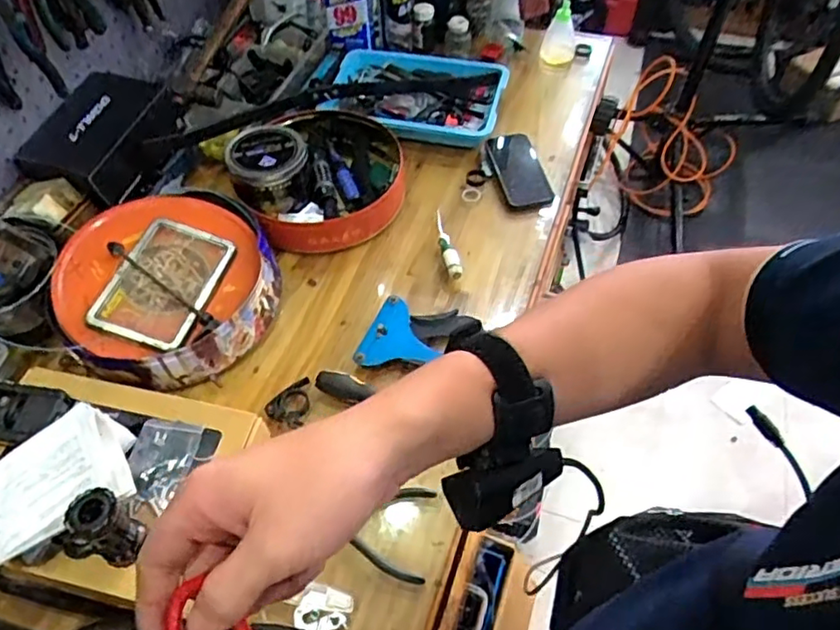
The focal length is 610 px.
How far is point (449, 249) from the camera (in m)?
0.934
